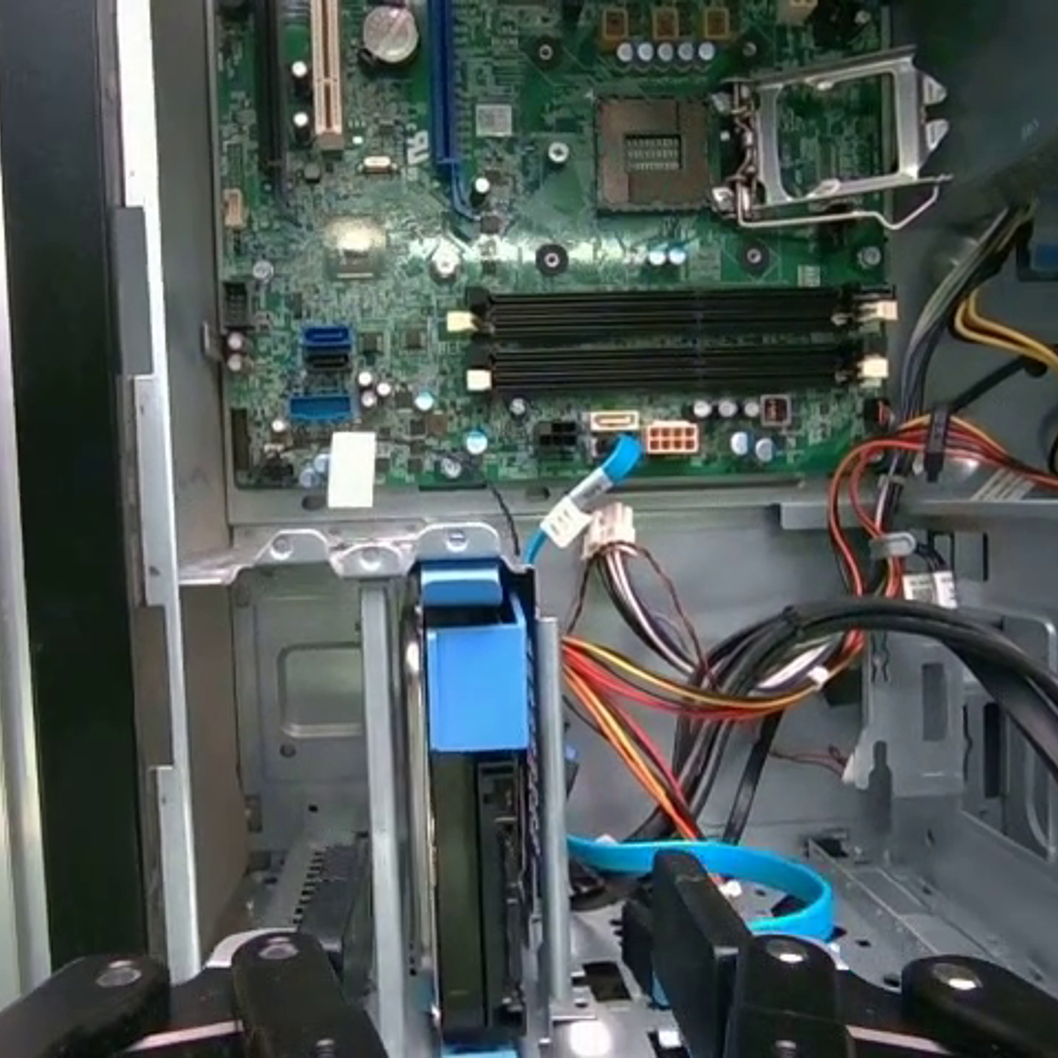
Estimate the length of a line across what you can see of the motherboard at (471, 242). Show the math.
Real span ≈ 24.4 cm
Edge pixels: (220, 245), (885, 238)
Span in pixels = sqrt((885 - 220)^2 + (245 - 238)^2) = 665 px
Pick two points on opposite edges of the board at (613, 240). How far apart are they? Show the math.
Real span ≈ 24.3 cm
Edge pixels: (218, 245), (882, 238)
Span in pixels = sqrt((882 - 218)^2 + (245 - 238)^2) = 664 px
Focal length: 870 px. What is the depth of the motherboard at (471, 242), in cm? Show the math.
Distance from the camera = focal length * real span / span in pixels = 870 * 24.4 / 665 = 31.9 cm
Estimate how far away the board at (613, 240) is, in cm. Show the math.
Distance from the camera = focal length * real span / span in pixels = 870 * 24.3 / 664 = 31.8 cm
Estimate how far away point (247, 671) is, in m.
0.334
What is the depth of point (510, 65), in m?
0.314
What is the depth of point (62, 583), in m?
0.161
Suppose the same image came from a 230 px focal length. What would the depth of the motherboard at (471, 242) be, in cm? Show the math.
Distance from the camera = focal length * real span / span in pixels = 230 * 24.4 / 665 = 8.4 cm
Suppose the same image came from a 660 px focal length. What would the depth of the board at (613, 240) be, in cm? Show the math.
Distance from the camera = focal length * real span / span in pixels = 660 * 24.3 / 664 = 24.2 cm
